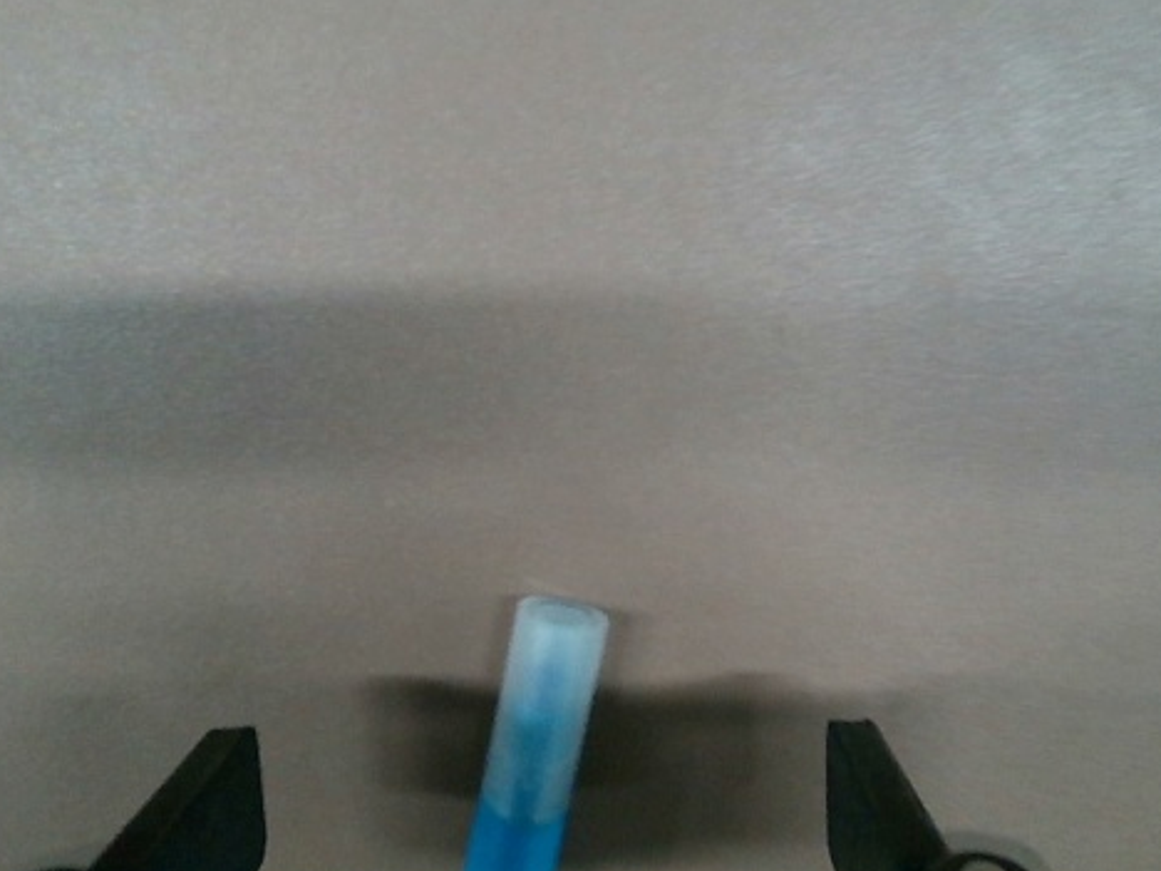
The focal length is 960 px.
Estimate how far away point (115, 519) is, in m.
0.164
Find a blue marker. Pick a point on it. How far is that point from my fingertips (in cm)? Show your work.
Where the fingertips would meet: at (545, 740), depth ≈ 16.4 cm
Blue marker: at (556, 646), depth ≈ 15.9 cm
Forward = object depth - fingertip depth = 15.9 - 16.4 = -0.5 cm
Right of the fingertips ≈ 0.2 cm
Down from the fingertips ≈ -1.7 cm
Straight-line distance = sqrt(forward^2 + right^2 + down^2) = sqrt((-0.5)^2 + 0.2^2 + (-1.7)^2) = 1.8 cm
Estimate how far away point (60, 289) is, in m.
0.159
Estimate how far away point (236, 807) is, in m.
0.139
